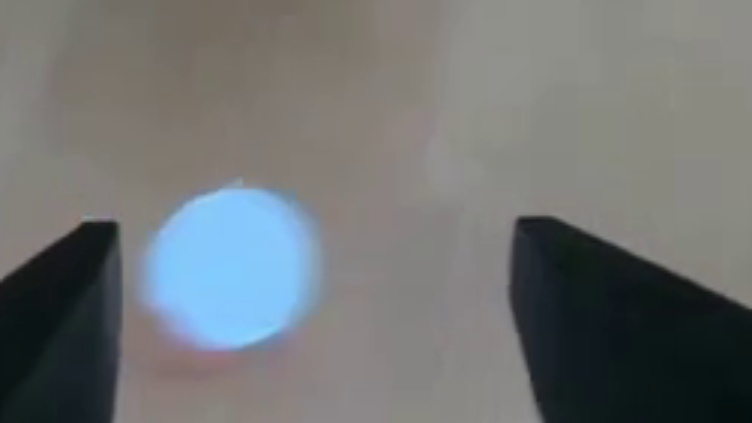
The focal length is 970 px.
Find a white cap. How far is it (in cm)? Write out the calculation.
Location: (229, 271)
Edges: (229, 187), (229, 349)
Apparent span = 349 - 187 = 162 px
Actual span ≈ 2.7 cm
Distance from the camera = focal length * actual span / apparent span = 970 * 2.7 / 162 = 16.2 cm
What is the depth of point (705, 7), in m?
0.275
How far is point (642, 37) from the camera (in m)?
0.267
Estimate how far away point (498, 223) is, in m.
0.239
